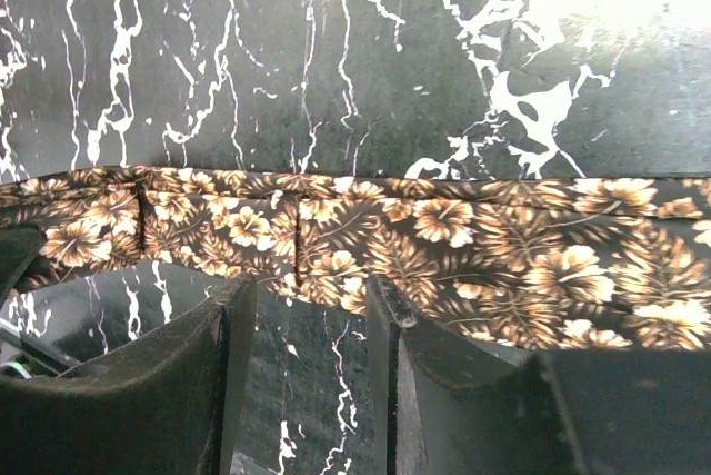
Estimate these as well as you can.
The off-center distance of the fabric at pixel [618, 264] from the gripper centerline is 10.6 centimeters right.
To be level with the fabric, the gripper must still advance 1.2 centimeters.
